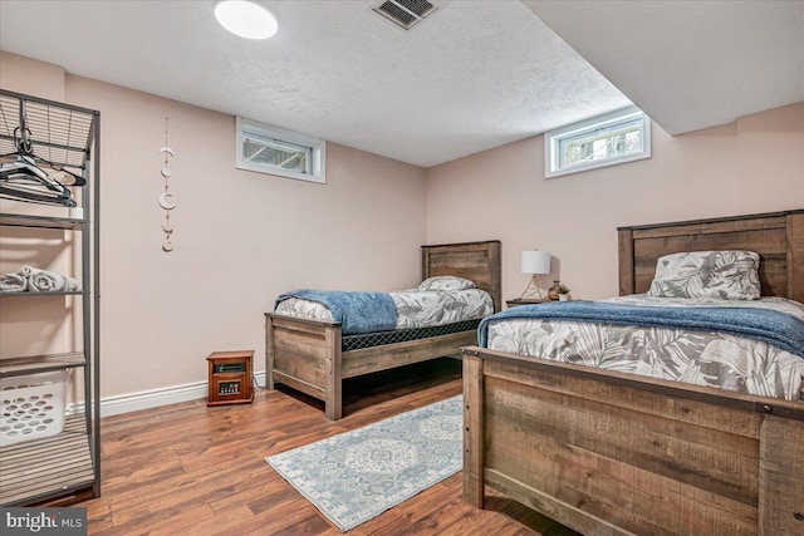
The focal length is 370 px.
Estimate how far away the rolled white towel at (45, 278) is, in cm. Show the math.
Endpoints: (18, 273), (78, 288)
True size ≈ 30.9 cm
Size in the image = √((78 - 18)² + (288 - 273)²) = 62 px
Distance from the camera = focal length × true size / size in the image = 370 × 30.9 / 62 = 184.4 cm
